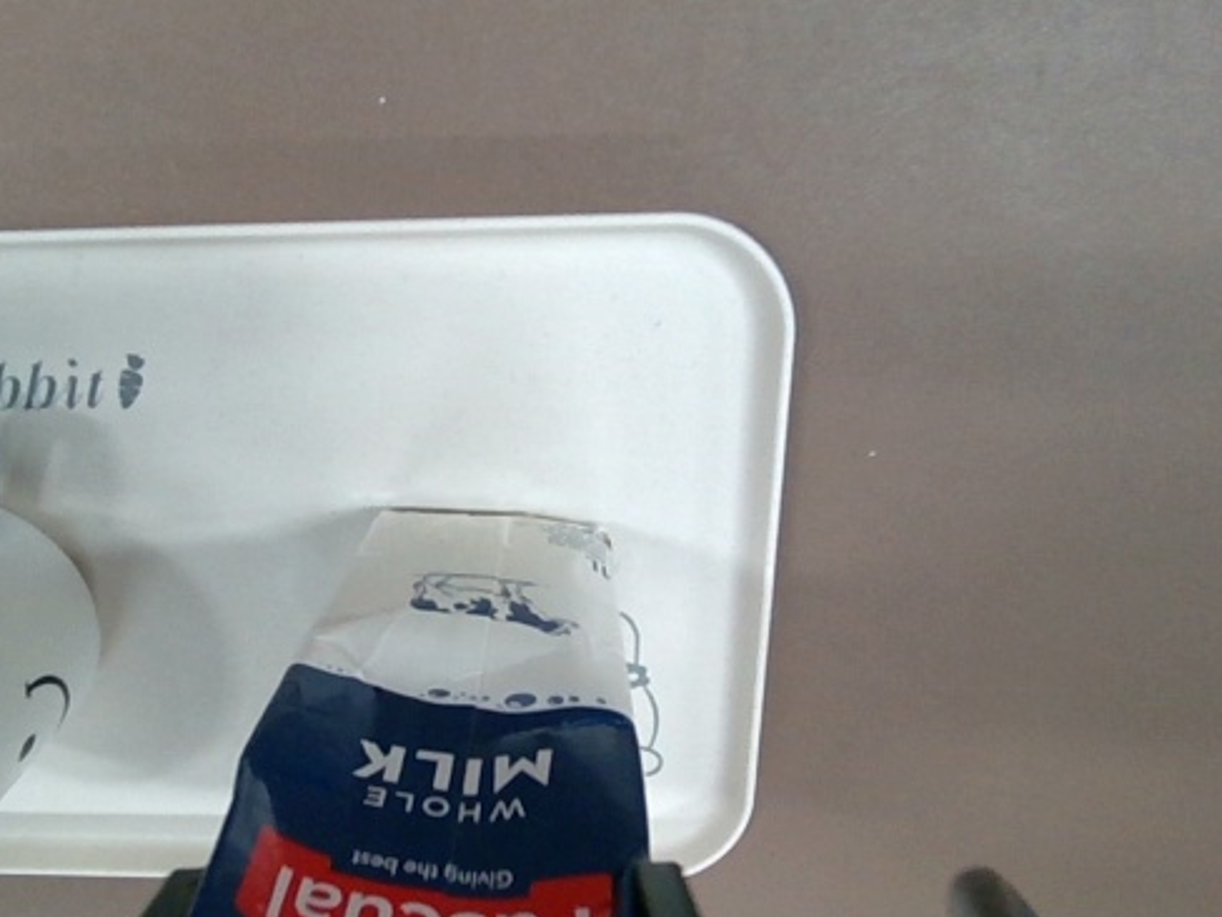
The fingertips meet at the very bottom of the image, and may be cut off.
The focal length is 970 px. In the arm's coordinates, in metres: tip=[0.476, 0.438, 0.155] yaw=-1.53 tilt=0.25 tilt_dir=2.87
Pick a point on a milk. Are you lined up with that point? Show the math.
Milk: pixel (434, 792)
Spot straight below the gripper: (487, 565)
Gap right in the picture ≈ 0.003 m
Gap up in the picture ≈ 0.027 m (measured parallel to the ground, though from here the point appears below the landing spot)
Picture right, in the arm's axes = (cos(yaw), sin(yaw)) = (cos(-1.53), sin(-1.53)) = (0.041, -0.999)
Picture up, in the arm's axes = (-sin(yaw), cos(yaw)) = (0.999, 0.041)
Move = gap right × picture right + gap up × picture up = 0.003 × (0.041, -0.999) + 0.027 × (0.999, 0.041) = (0.027, -0.002) m
Goal = tip + move = (0.476, 0.438) + (0.027, -0.002) = (0.503, 0.436) m
Distance to move = √(0.027² + (-0.002)²) = 0.027 m
Lined up (within 0.02 m)? 0.027 ≥ 0.02, so no
